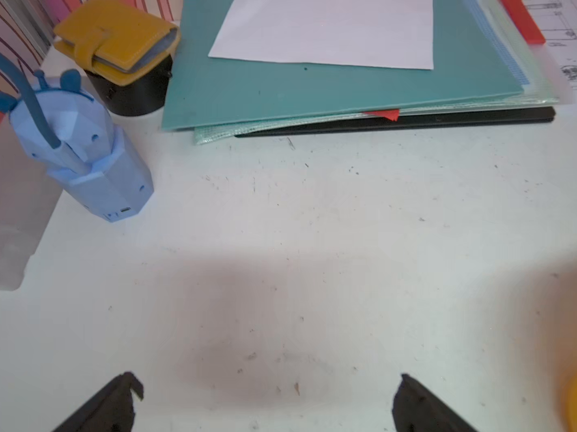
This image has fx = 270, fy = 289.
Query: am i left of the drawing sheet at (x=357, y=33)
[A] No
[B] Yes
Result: B
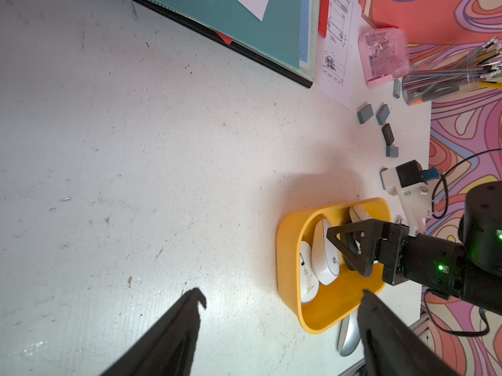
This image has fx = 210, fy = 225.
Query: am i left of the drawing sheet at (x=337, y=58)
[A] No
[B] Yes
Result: B
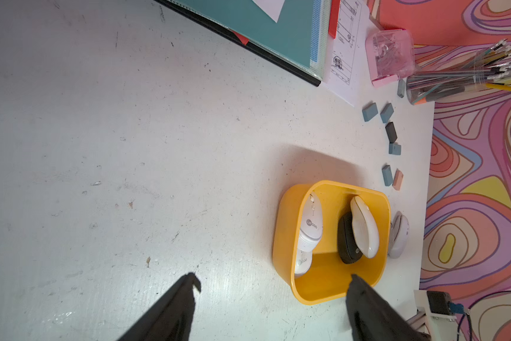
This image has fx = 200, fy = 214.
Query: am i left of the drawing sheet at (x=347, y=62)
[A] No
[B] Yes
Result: B
